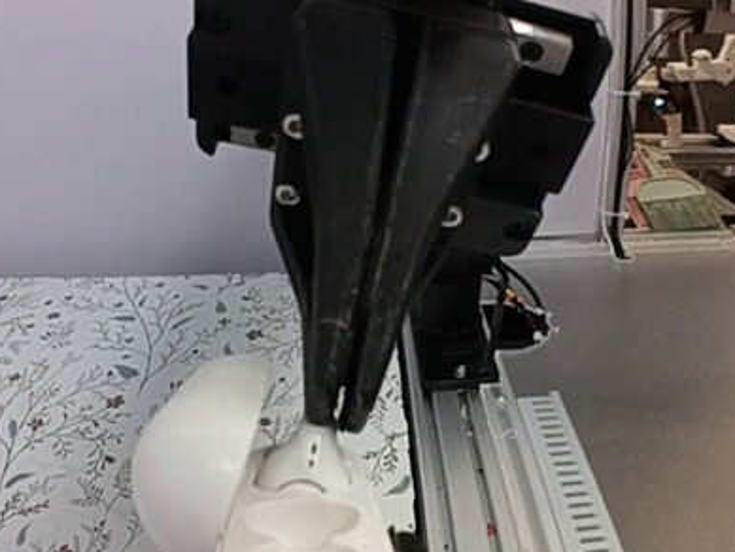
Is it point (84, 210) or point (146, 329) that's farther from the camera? Point (84, 210)
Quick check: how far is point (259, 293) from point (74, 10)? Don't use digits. Four hundred seventeen millimetres
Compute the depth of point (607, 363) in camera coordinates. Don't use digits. Five hundred seventy-five millimetres
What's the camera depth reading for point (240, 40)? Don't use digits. One hundred thirty-six millimetres
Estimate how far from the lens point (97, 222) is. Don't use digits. Eight hundred two millimetres
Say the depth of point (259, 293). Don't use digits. Seven hundred twenty-four millimetres
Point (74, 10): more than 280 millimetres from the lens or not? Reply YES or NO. YES
